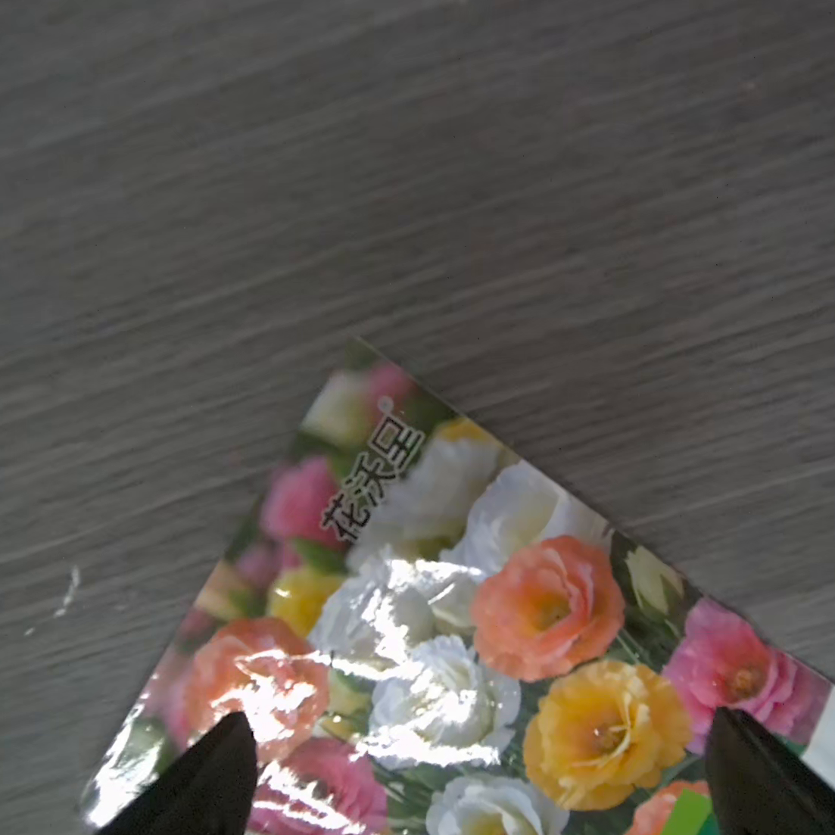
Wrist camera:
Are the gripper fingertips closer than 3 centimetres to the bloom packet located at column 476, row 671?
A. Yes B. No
A.
